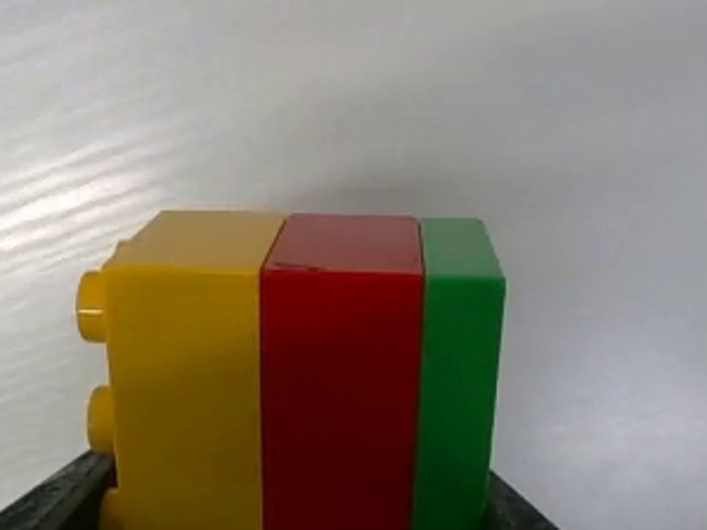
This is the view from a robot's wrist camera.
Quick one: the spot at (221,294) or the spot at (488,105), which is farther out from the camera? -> spot at (488,105)
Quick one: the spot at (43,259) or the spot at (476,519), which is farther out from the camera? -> spot at (43,259)
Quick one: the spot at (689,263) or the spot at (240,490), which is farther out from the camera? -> spot at (689,263)
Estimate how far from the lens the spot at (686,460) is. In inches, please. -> 9.5
